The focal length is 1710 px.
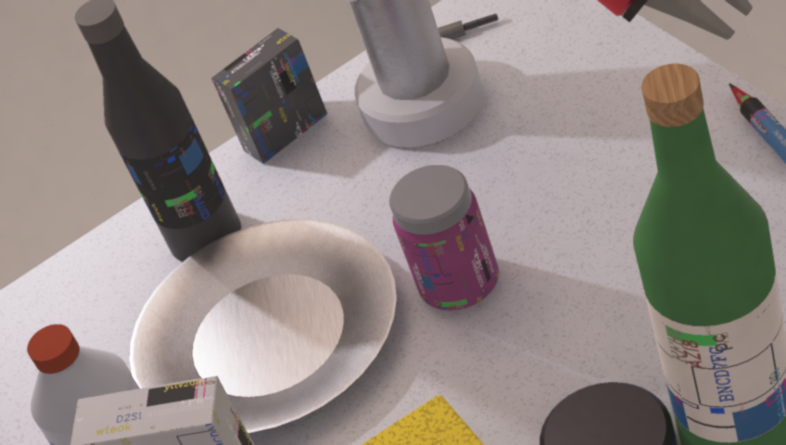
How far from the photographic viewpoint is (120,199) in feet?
8.125

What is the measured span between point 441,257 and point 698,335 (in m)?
0.255

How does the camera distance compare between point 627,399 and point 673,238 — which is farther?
point 627,399

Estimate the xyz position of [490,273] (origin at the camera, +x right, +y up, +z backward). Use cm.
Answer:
(6.9, -3.6, -121.5)

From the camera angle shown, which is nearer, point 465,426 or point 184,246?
point 465,426

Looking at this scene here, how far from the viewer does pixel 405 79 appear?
4.364 ft

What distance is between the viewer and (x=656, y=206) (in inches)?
36.84

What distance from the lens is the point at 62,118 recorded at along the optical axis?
8.687ft

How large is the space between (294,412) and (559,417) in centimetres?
19.4

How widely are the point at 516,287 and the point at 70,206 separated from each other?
1388mm

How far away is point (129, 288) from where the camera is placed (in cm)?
133.2

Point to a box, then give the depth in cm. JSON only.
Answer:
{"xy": [270, 95], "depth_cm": 136.4}

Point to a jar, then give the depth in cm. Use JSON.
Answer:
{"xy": [443, 237], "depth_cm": 116.9}

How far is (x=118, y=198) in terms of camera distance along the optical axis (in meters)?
2.480

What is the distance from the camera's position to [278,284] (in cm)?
128.6

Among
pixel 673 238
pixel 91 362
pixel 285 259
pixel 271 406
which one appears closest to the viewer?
pixel 673 238

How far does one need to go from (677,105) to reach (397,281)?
1.391 ft

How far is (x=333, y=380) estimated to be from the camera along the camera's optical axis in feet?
3.913

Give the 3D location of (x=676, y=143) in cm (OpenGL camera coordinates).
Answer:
(14.8, 4.1, -89.5)
